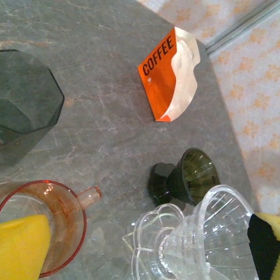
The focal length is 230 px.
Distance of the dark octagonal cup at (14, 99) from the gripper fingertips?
16.7 centimeters

